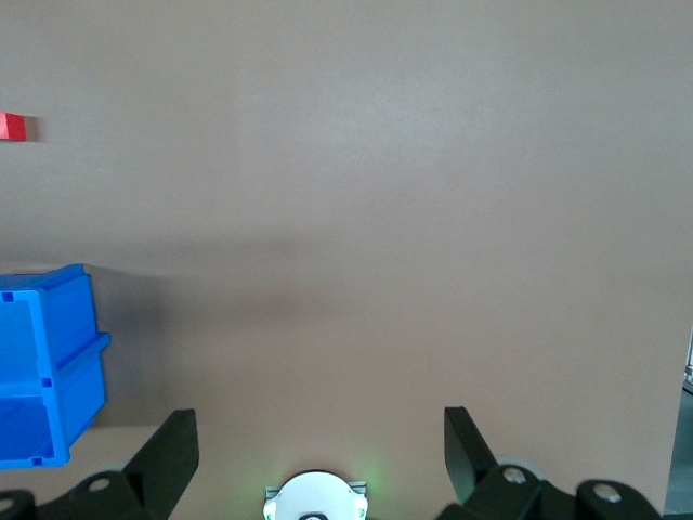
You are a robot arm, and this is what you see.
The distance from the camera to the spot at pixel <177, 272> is 667mm.
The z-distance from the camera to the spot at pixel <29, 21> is 580mm.
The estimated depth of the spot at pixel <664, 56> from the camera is 625mm.
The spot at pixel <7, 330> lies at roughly 663mm from the camera.
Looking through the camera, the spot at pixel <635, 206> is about 675mm away.
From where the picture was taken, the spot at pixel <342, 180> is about 646mm away.
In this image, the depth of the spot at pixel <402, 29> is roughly 602mm.
